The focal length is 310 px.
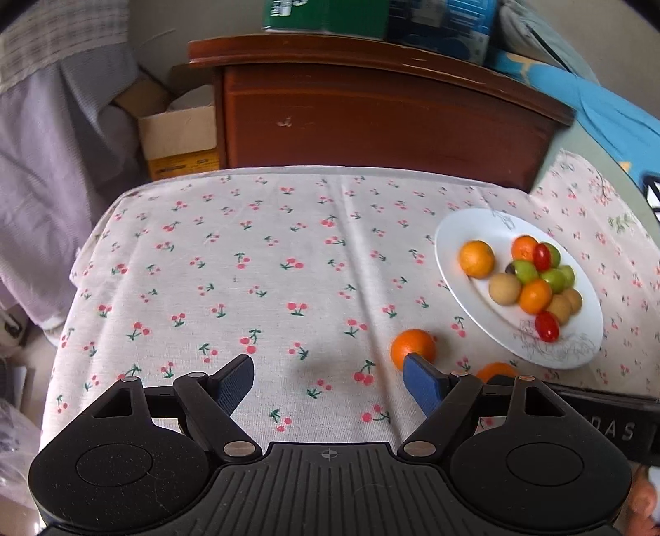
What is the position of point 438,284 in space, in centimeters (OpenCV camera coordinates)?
(9.2, -0.1, 24.8)

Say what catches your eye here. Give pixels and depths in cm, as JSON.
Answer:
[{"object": "dark wooden headboard", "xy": [371, 111], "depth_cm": 29.1}, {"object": "counter", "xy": [288, 255], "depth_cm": 25.4}]

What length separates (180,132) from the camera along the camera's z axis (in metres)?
0.369

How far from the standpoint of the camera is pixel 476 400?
0.080 meters

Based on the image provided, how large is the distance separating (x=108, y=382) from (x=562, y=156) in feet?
1.834

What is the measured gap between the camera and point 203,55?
207 mm

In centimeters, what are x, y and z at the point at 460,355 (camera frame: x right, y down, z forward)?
(9.4, 5.0, 20.4)

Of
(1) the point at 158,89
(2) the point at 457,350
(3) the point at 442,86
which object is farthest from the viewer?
(1) the point at 158,89

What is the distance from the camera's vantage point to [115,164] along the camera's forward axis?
1.161ft

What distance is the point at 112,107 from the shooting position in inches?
12.08

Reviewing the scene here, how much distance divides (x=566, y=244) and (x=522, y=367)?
0.245 m

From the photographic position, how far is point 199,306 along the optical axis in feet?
0.685

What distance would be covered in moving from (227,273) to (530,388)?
21.6 centimetres

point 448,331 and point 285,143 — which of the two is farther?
point 285,143

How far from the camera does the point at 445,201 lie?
1.124ft

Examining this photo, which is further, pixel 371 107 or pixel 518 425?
pixel 371 107

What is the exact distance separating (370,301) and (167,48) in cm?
69.6

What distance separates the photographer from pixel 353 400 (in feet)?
0.575
